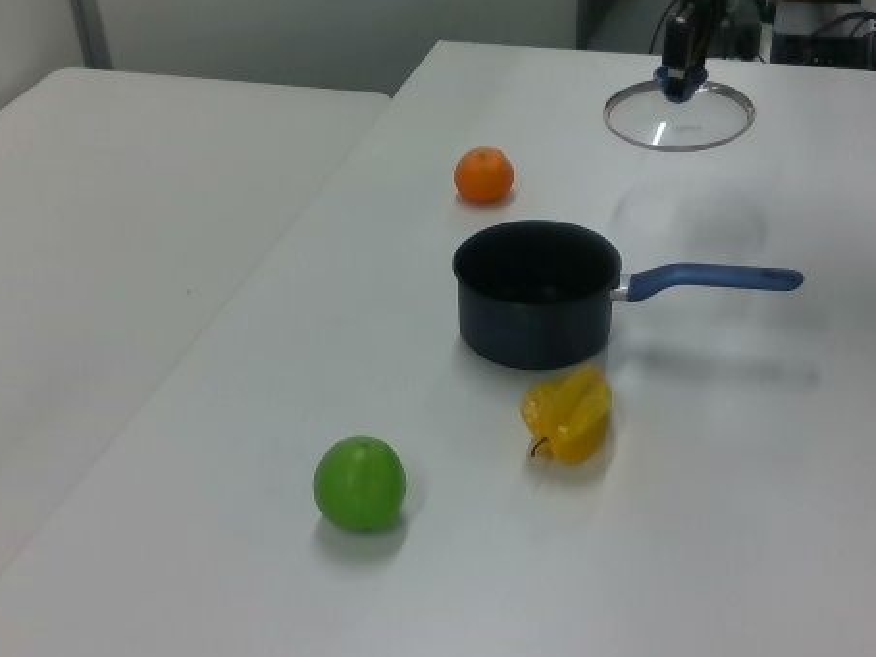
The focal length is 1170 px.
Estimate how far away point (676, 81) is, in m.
1.303
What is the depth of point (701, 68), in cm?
135.3
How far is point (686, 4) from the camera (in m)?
1.251
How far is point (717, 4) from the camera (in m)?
1.279
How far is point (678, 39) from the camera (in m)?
1.248
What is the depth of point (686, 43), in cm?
124.5
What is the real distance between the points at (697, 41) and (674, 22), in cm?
5.1
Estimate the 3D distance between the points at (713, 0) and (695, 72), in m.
0.099
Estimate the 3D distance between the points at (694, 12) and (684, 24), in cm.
2.3
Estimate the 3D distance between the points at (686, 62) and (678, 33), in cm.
3.7
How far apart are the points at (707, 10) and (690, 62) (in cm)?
5.6
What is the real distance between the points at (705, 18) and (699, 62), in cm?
9.2
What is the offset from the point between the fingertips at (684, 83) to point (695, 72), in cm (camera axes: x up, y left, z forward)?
1.7, -1.7, 1.5
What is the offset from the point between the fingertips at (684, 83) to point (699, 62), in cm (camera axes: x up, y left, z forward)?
2.6, -1.9, 0.6
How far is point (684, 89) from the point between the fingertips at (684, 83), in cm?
3.7
